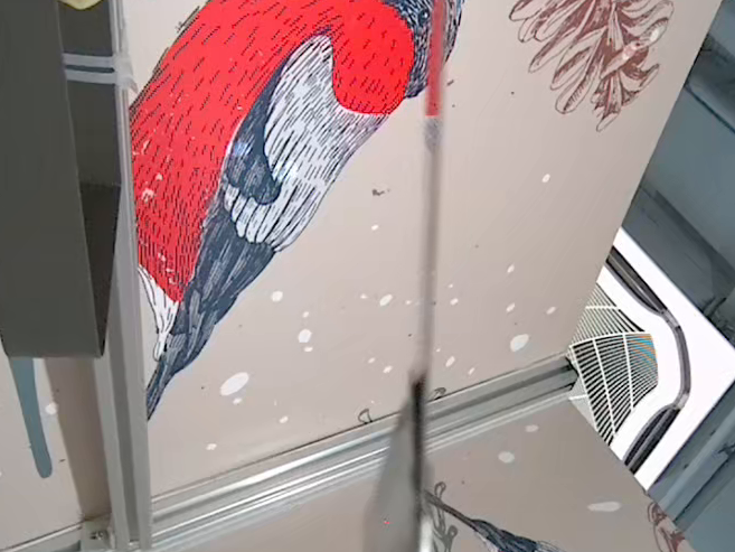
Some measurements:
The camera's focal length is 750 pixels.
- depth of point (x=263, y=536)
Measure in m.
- 0.721 m or so.
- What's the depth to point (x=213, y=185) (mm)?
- Point (x=213, y=185) sits about 515 mm away.
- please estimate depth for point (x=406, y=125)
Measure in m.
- 0.568 m.
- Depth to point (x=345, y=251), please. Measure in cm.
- 62.1 cm or so.
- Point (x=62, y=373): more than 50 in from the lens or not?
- no
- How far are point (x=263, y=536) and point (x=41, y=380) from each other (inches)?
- They're about 10.8 in apart.
